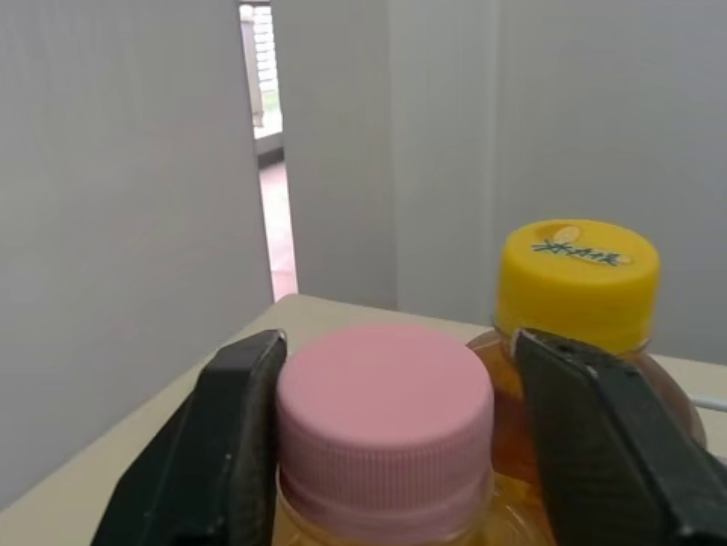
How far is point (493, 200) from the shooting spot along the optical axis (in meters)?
1.004

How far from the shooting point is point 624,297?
10.0cm

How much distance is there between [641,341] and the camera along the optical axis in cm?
10.7

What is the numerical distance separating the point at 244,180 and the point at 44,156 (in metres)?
0.280

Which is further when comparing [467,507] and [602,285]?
[602,285]

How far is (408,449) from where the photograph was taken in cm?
7.0

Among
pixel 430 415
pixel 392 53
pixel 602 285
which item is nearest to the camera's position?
pixel 430 415

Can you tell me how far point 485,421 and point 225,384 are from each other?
3.4 centimetres

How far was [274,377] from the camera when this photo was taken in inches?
3.41

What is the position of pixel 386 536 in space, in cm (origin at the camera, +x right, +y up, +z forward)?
(0.3, -3.4, 7.5)

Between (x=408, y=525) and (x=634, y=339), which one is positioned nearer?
(x=408, y=525)

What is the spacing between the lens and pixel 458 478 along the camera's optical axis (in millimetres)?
74

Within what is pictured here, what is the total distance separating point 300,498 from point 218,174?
734 millimetres

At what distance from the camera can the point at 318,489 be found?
76 mm

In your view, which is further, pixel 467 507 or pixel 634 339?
pixel 634 339

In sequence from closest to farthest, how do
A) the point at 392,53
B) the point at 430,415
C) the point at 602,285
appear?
the point at 430,415
the point at 602,285
the point at 392,53

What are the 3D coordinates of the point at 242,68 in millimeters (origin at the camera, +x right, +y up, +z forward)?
(-156, 265, 775)

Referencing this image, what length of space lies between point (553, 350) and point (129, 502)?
0.193ft

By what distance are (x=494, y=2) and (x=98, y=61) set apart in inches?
21.88

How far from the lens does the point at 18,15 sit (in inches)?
20.81

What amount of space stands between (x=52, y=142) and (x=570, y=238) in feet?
1.947

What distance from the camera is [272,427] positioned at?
0.084 meters

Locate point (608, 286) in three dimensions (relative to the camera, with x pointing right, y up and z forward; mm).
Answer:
(41, -2, 99)
